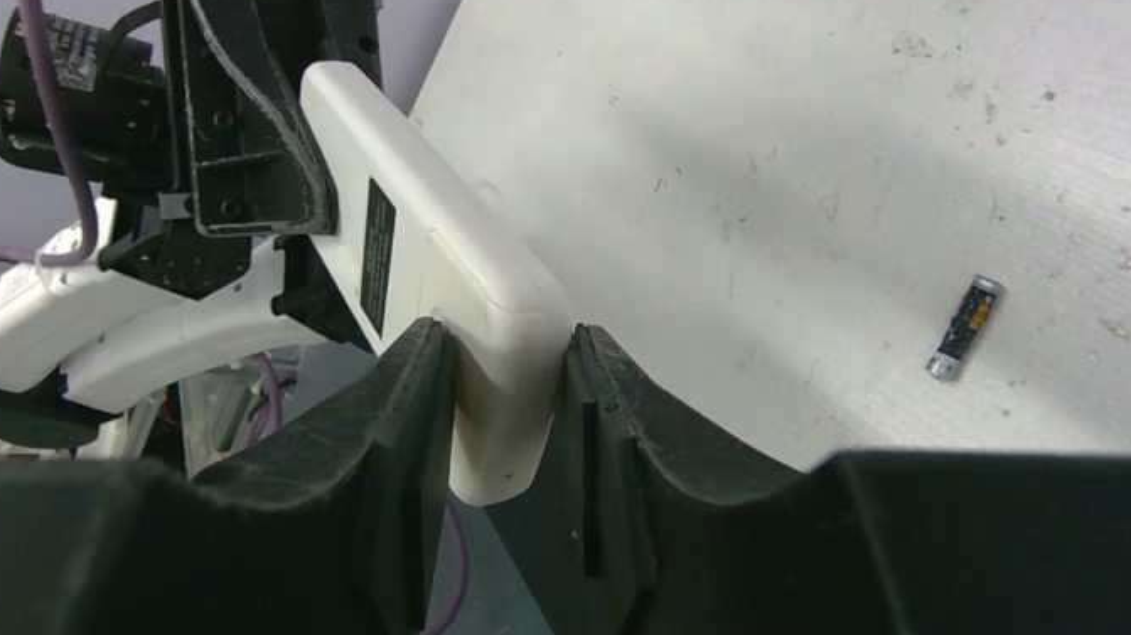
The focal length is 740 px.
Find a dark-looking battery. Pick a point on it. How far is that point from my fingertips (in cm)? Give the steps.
Where the fingertips would meet: pixel (507, 334), depth ≈ 14.9 cm
Dark-looking battery: pixel (981, 297), depth ≈ 27.7 cm
Ahead = object depth - fingertip depth = 27.7 - 14.9 = 12.8 cm
Right of the fingertips ≈ 17.8 cm
Down from the fingertips ≈ 0.2 cm
Total distance = √(ahead² + right² + down²) = √(12.8² + 17.8² + 0.2²) = 21.9 cm
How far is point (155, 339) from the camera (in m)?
0.481
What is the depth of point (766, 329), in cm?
35.7
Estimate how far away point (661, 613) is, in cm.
6.1
